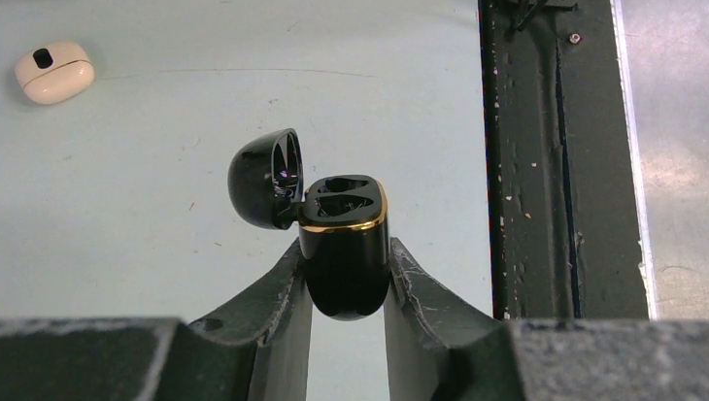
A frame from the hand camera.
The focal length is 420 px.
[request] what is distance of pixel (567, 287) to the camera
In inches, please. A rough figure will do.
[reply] 13 inches
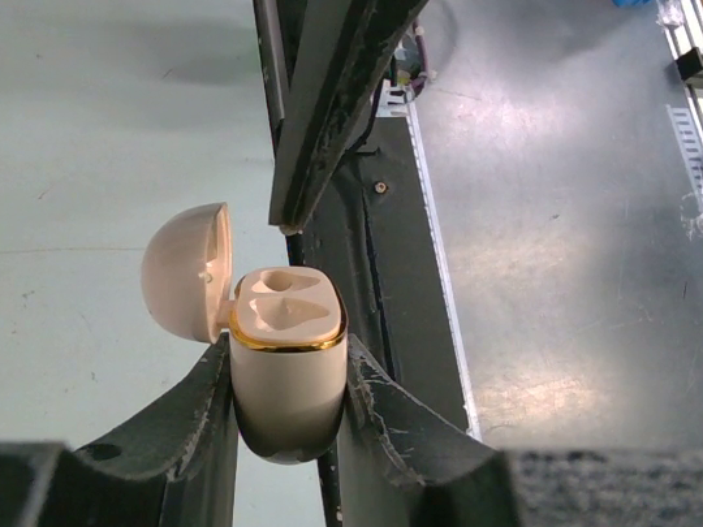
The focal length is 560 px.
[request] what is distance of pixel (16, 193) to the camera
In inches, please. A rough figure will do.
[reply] 14 inches
